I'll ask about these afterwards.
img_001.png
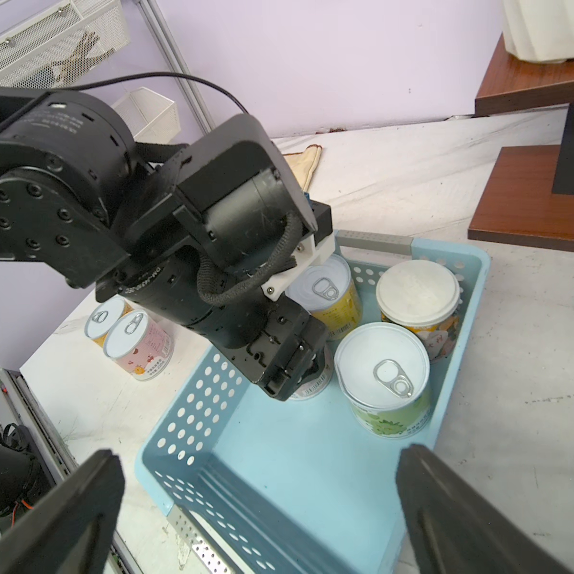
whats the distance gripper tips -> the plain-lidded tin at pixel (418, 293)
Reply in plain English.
9.3 in, roughly.

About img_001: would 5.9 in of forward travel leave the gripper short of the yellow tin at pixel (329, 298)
yes

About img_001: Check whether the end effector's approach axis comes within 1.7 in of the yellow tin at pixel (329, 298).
no

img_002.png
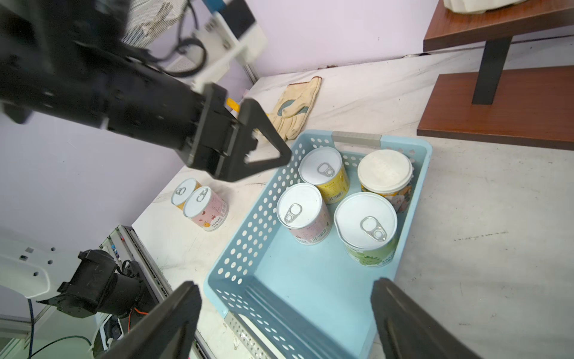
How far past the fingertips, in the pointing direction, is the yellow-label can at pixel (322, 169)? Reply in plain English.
I'd say 9.6 in.

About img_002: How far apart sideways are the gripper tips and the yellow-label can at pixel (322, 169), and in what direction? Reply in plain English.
It's 2.4 in right.

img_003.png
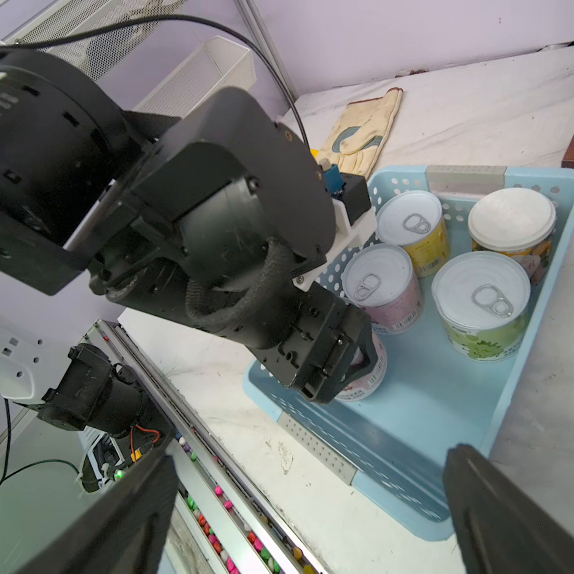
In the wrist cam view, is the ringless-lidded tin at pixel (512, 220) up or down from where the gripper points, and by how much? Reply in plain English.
Roughly 0.2 in up.

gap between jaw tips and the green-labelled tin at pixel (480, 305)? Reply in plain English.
I'd put it at 9.0 in.

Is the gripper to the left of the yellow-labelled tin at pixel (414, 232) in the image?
yes

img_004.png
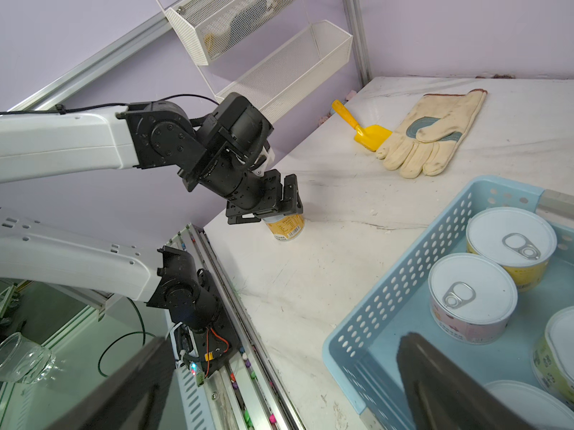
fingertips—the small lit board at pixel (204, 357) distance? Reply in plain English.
The small lit board at pixel (204, 357) is 14.7 in away.

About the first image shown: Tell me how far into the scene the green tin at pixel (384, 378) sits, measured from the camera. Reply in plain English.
It's 10.3 in away.

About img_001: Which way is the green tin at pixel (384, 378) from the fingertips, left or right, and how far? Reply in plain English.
4.0 in right or so.

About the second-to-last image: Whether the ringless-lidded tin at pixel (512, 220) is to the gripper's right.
yes

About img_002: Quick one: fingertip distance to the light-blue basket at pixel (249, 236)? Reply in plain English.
Approximately 9.5 in.

